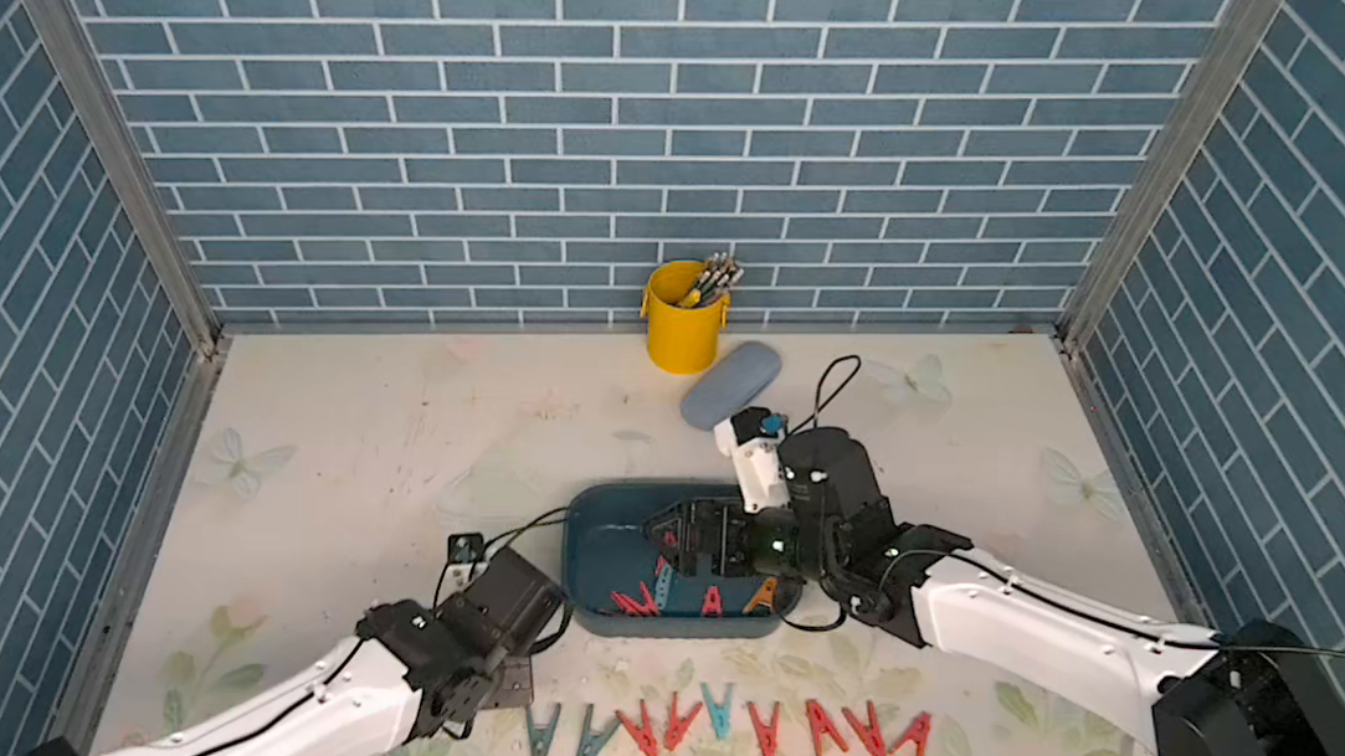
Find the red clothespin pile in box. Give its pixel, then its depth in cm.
(714, 600), 96.1 cm
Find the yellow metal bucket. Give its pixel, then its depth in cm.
(684, 339), 117.0 cm
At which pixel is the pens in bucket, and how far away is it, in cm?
(720, 273), 105.7 cm
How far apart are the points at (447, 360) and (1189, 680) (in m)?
0.915
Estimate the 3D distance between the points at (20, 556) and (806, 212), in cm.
92.9
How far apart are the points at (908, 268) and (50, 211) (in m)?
0.999
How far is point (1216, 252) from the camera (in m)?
0.994
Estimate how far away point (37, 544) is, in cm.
91.3
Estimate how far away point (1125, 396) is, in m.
1.178
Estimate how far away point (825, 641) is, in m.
0.954
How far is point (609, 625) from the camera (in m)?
0.948
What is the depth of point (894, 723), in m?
0.896
